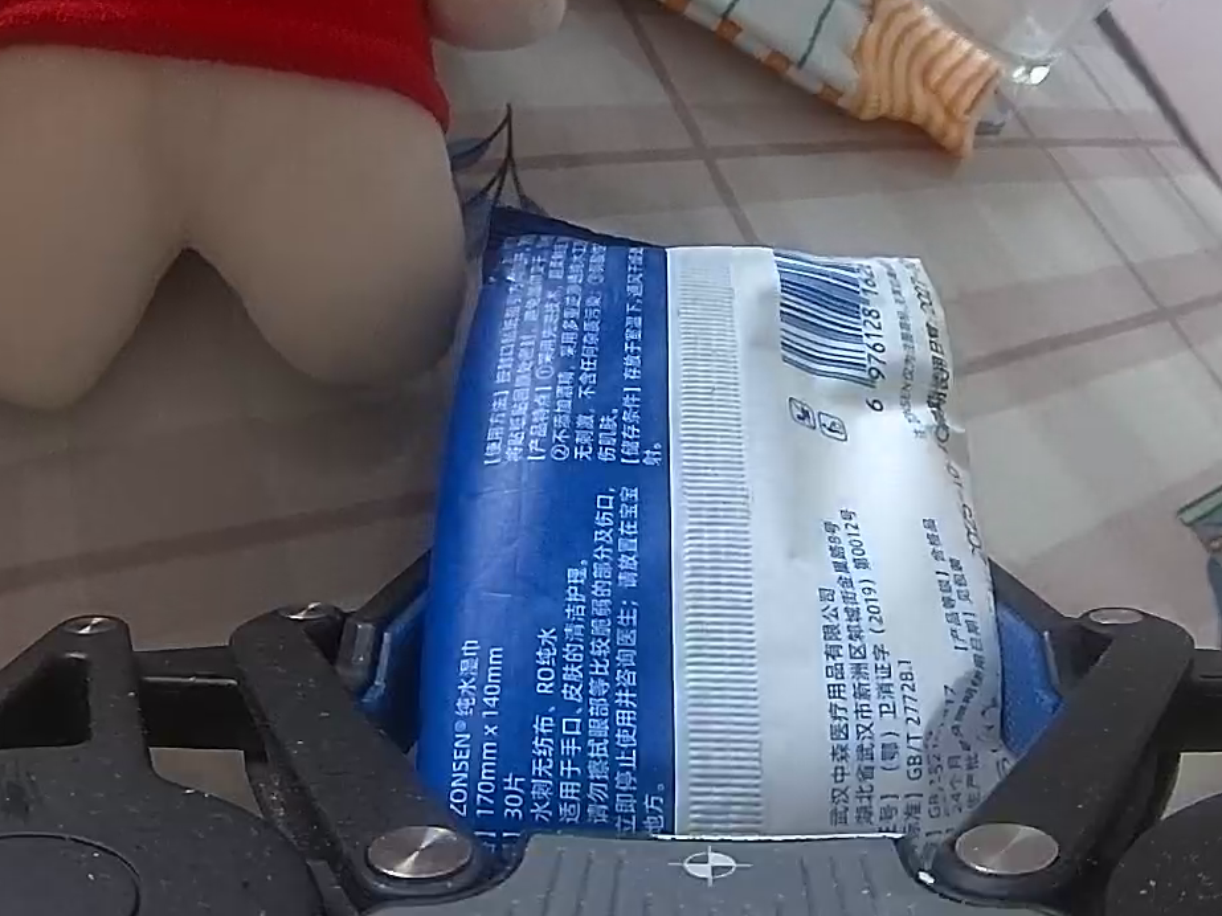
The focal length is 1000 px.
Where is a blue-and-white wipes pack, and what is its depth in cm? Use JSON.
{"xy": [714, 579], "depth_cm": 11.0}
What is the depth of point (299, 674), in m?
0.082
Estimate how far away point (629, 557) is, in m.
0.110
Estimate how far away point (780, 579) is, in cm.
11.1
